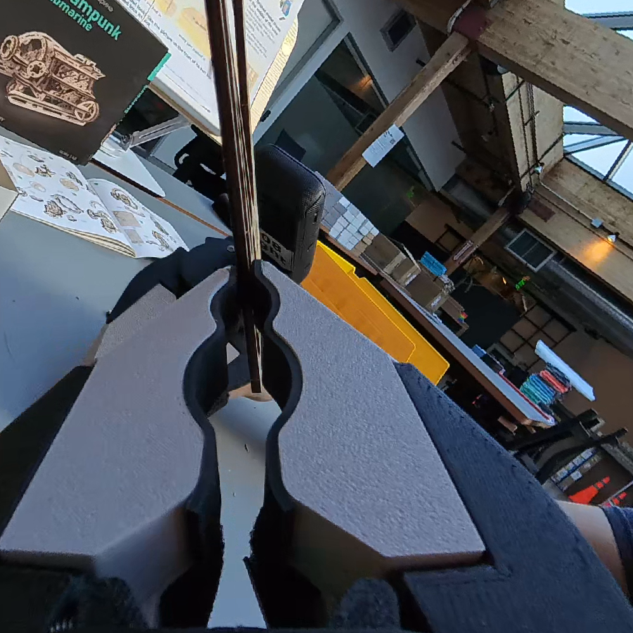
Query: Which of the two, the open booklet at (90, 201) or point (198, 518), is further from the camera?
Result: the open booklet at (90, 201)
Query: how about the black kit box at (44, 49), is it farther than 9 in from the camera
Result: yes
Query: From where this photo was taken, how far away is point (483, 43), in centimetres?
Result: 499.9 cm
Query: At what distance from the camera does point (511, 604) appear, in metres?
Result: 0.063 m
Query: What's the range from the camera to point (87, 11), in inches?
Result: 18.2 in
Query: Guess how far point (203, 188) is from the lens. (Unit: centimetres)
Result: 322.8 cm
